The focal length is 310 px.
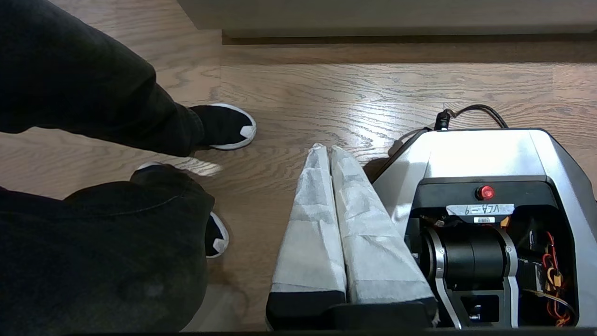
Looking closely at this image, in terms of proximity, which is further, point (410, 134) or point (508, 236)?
point (410, 134)

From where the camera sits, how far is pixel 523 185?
0.584 metres

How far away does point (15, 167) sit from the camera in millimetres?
868

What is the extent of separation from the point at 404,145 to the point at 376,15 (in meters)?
0.341

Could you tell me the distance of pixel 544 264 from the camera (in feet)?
2.010

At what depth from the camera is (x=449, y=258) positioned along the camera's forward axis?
0.615m

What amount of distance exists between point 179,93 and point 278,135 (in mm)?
307

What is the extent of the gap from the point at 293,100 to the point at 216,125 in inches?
8.80

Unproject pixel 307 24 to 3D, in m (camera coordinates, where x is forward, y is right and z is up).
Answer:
(0.766, 0.020, 0.357)

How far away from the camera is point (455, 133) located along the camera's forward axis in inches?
23.17

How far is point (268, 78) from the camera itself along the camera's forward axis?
0.864m

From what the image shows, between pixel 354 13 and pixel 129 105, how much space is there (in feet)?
1.769

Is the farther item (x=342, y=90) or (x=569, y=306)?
(x=342, y=90)

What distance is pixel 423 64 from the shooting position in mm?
850

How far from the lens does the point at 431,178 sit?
58.8cm

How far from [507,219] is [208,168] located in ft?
2.478

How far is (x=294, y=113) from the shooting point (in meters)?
0.857

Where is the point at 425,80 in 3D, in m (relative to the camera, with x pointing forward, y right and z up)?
(0.849, 0.352, 0.243)

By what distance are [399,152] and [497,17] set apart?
1.474ft

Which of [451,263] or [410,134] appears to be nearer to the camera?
[451,263]

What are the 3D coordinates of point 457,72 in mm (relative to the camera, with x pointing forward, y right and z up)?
(846, 440, 265)
